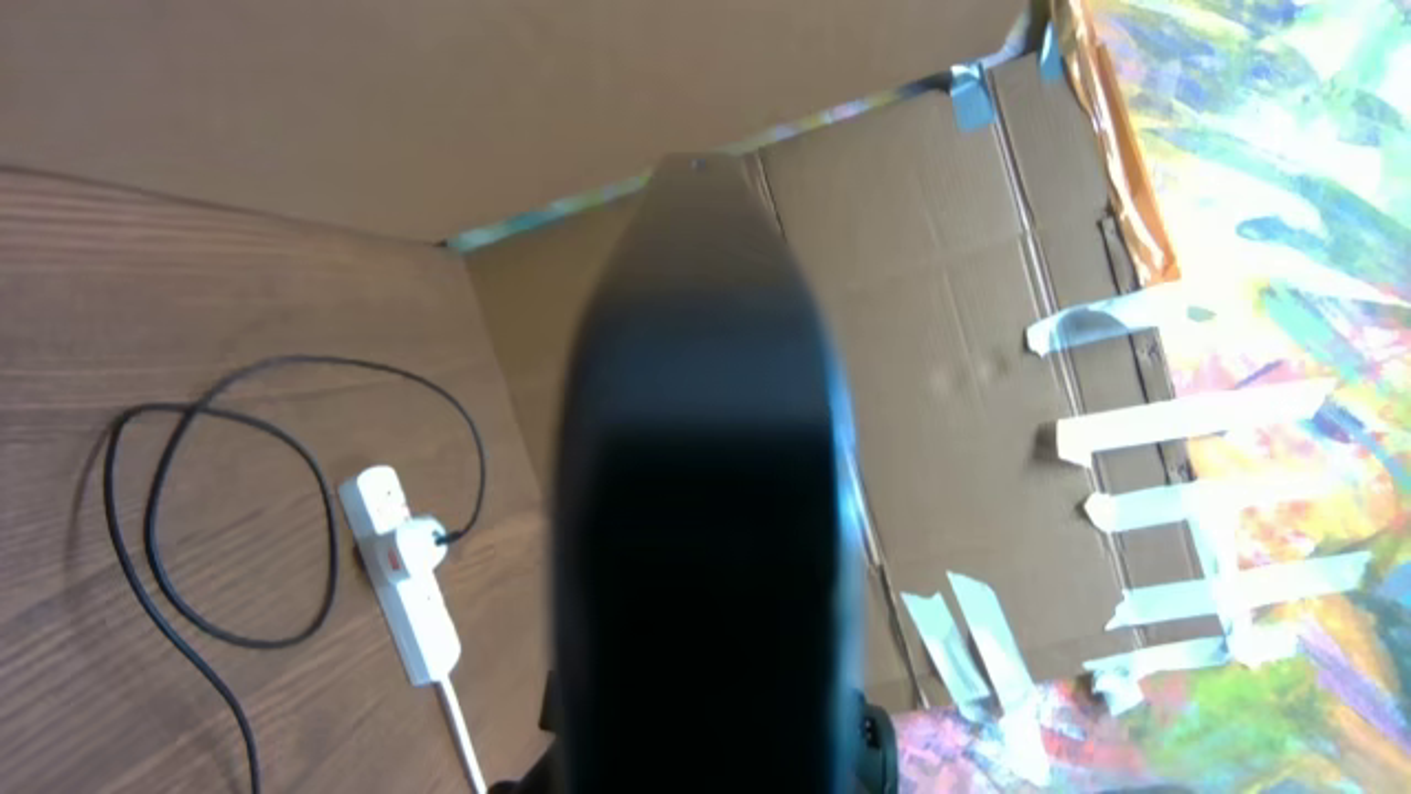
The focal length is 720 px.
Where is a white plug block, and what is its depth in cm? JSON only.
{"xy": [400, 548], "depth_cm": 63.6}
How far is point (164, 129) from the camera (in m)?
0.468
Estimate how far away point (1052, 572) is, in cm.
96.4
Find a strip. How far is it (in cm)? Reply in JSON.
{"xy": [1187, 417], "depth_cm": 91.7}
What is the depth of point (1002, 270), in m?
0.929
